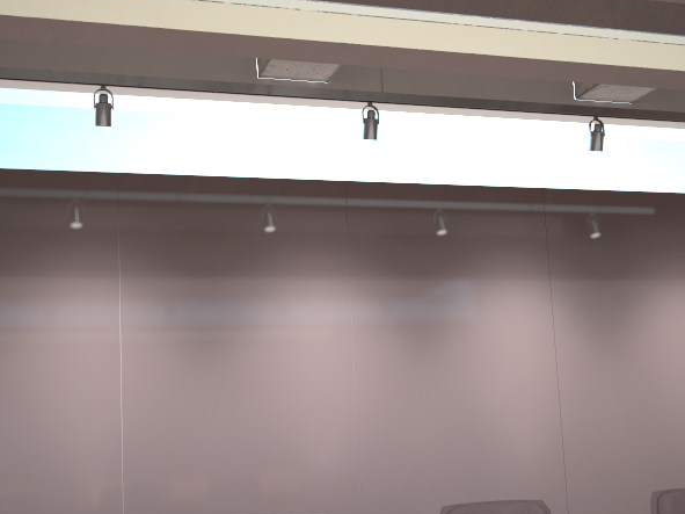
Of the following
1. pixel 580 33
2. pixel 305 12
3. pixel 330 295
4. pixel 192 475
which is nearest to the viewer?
pixel 305 12

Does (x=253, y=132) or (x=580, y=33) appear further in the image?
(x=253, y=132)

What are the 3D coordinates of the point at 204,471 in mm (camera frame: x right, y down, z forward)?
(-882, 1372, 6562)

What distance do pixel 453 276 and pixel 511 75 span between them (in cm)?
220

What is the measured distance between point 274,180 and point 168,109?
36.7 inches

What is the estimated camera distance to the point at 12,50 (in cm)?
671

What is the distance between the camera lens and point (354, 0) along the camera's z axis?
2.88 meters

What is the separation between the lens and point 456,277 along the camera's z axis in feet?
24.1

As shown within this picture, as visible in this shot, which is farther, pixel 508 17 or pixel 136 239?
pixel 136 239

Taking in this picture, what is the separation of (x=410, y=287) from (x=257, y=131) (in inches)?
61.9

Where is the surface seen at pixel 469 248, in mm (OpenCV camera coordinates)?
(923, -58, 7420)

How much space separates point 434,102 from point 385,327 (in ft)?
5.74

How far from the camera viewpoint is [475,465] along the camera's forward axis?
7.12 m

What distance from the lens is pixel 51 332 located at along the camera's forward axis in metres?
6.44

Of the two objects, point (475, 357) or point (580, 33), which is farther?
point (475, 357)

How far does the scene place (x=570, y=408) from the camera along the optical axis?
7.43 m

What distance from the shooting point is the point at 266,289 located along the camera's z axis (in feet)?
22.7

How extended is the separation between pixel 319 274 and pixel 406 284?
637 mm

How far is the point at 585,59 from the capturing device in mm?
3287

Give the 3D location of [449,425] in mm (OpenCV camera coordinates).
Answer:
(744, 1172, 7120)

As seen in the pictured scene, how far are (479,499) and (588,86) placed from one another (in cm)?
318

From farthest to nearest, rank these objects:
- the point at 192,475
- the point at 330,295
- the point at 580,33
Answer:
the point at 330,295 > the point at 192,475 > the point at 580,33

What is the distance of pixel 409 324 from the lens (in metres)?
7.17
